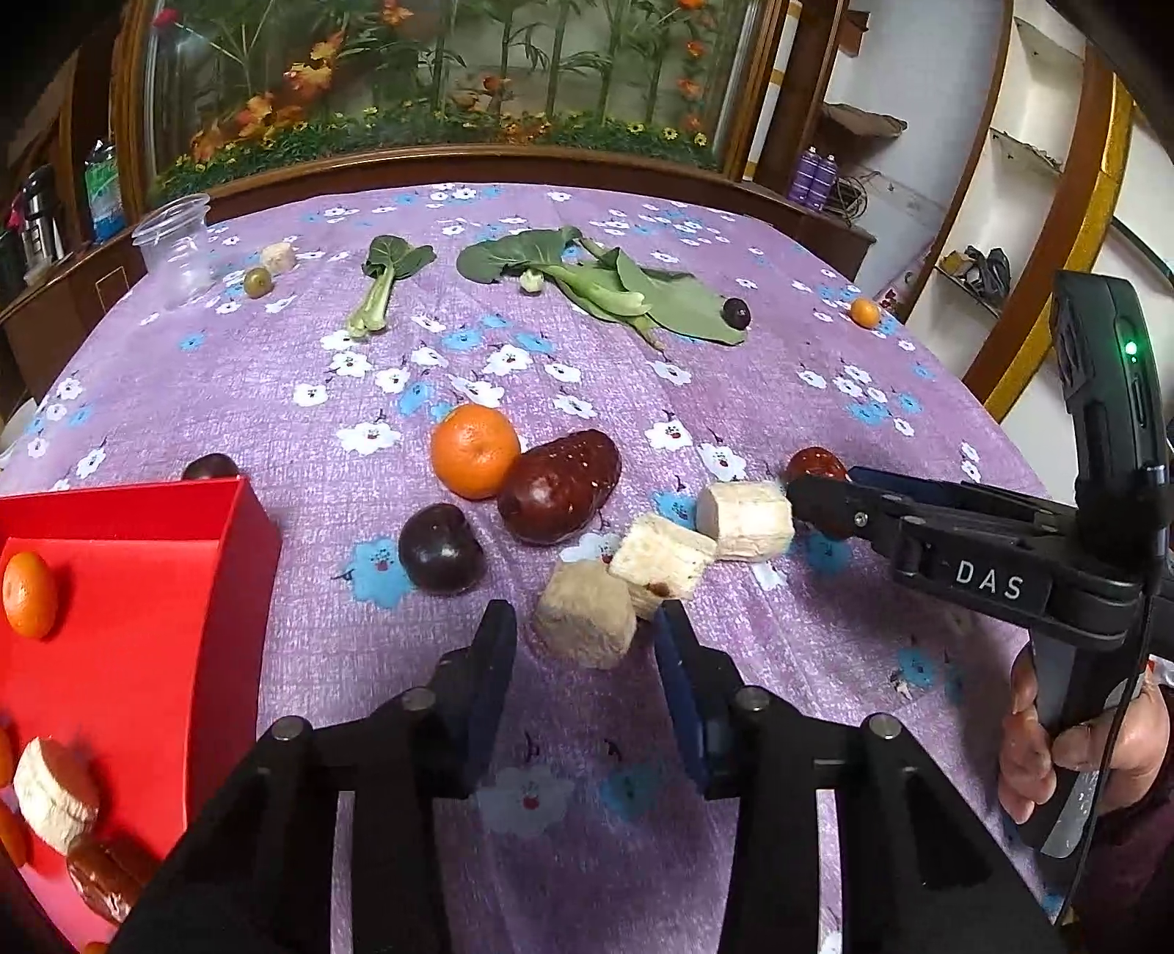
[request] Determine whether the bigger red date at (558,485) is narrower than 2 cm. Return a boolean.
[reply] False
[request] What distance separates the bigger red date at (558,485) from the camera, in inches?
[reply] 5.6
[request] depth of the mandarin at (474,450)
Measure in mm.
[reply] 148
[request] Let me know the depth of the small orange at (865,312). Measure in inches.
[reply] 14.6
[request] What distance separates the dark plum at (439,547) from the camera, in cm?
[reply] 12.9
